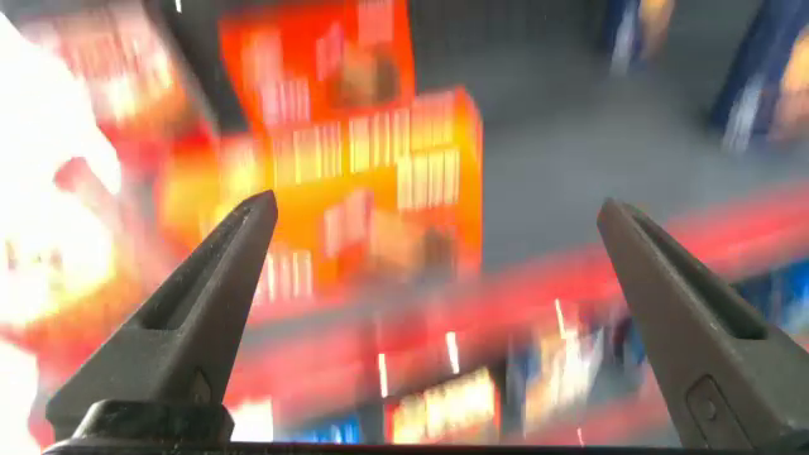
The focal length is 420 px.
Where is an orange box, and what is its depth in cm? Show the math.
Position in the image: (319, 57)
Endpoints: (230, 76), (410, 48)
Size in pixels = √((410 − 230)² + (76 − 48)²) = 182 px
True size ≈ 17.3 cm
Distance from the camera = focal length × true size ÷ size in pixels = 420 × 17.3 ÷ 182 = 39.9 cm
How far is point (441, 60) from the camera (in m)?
0.471
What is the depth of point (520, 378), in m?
0.515
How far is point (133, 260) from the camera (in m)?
0.220
